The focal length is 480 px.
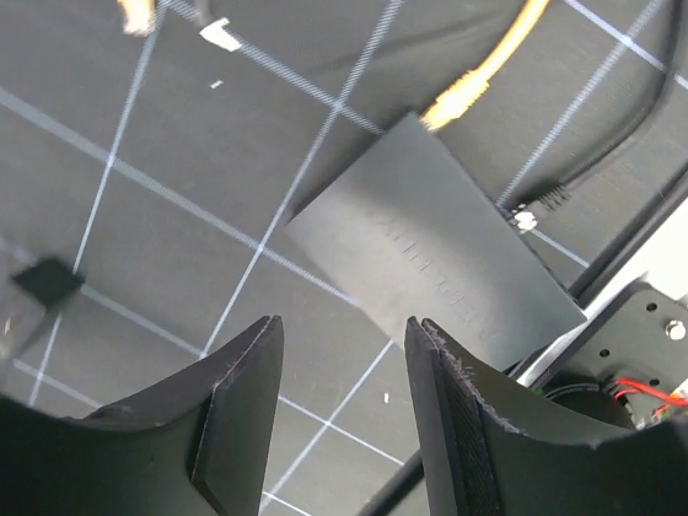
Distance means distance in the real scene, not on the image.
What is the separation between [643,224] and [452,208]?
4.54 inches

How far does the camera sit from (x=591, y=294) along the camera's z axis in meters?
0.294

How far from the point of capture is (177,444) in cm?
6.2

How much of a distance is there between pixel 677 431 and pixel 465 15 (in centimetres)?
25.3

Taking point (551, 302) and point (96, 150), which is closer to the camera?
point (551, 302)

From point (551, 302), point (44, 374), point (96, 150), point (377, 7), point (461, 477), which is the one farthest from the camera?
point (44, 374)

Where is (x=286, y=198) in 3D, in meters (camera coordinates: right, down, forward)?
(-0.035, -0.037, 0.299)

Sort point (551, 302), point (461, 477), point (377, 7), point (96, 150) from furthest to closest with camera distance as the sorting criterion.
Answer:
point (96, 150)
point (551, 302)
point (377, 7)
point (461, 477)

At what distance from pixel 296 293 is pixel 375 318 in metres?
0.061

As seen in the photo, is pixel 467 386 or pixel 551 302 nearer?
pixel 467 386

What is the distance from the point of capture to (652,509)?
0.121ft

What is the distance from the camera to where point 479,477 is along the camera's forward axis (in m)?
0.073

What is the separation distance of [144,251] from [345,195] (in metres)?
0.154

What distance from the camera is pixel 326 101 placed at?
272 mm

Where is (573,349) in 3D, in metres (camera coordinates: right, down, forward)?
(0.149, 0.059, 0.306)

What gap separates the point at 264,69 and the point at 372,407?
24.2cm

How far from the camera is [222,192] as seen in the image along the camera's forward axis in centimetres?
30.4

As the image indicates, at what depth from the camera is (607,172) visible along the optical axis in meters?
0.265

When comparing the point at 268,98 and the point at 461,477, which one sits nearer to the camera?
the point at 461,477

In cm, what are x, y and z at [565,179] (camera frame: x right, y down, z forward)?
(12.6, -4.4, 27.0)

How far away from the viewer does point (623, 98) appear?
249mm

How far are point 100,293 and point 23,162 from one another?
0.325 ft

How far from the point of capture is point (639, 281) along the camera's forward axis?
0.284m
